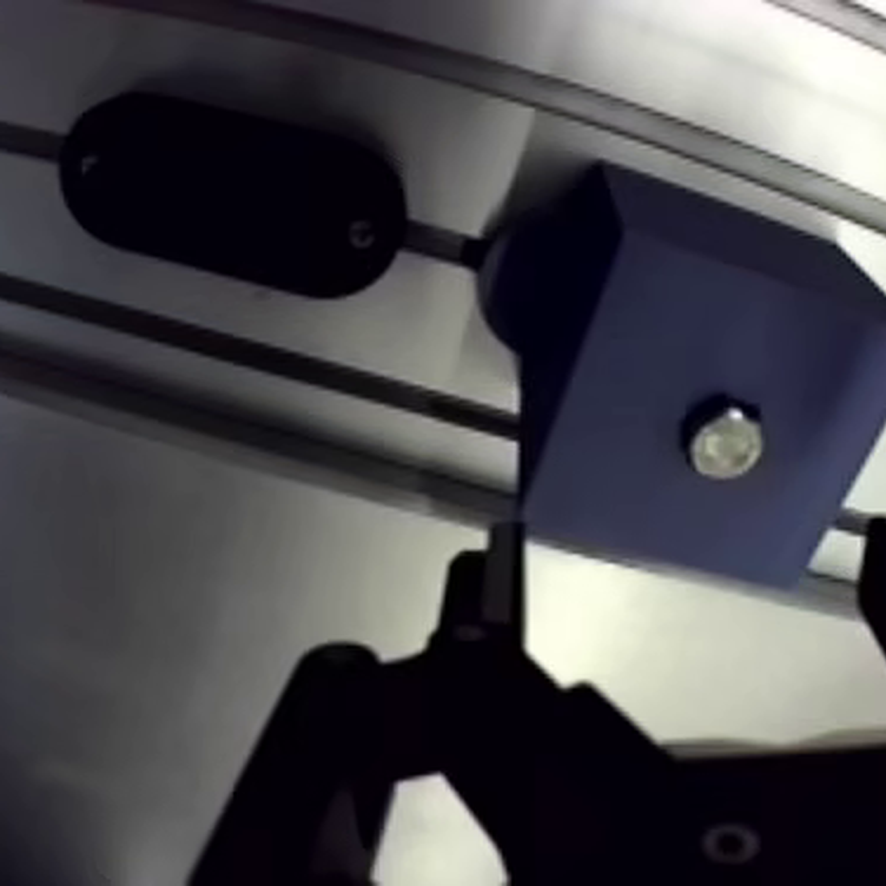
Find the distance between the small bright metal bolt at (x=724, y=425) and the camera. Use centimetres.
19.8 centimeters
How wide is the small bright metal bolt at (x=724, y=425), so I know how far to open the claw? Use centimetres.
1.8 centimeters
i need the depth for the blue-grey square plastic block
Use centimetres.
18.9 centimeters
